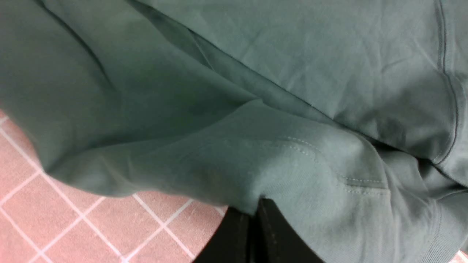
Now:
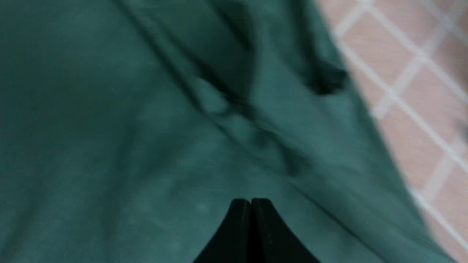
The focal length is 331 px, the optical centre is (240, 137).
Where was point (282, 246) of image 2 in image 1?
on the gripper
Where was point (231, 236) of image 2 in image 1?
on the gripper
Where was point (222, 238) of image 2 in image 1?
on the gripper
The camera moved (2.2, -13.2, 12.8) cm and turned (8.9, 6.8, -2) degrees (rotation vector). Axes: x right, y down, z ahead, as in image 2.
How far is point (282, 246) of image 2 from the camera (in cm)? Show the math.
In image 1: it moves with the camera, so can't triangulate
Depth ≈ 8.3 cm
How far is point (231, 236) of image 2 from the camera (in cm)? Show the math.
In image 1: it moves with the camera, so can't triangulate
Depth ≈ 8.8 cm
